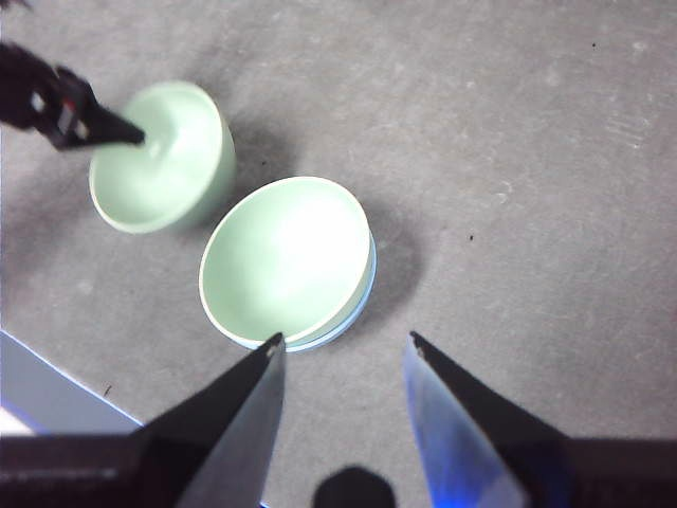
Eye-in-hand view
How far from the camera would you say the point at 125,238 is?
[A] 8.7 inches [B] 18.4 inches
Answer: B
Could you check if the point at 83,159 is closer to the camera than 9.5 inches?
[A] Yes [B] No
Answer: B
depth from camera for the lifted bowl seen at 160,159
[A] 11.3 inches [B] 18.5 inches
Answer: B
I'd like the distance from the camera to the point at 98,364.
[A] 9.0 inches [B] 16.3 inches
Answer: B
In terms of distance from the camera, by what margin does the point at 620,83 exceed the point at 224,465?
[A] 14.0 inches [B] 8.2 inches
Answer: A
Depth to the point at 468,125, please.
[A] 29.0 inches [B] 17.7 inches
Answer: B
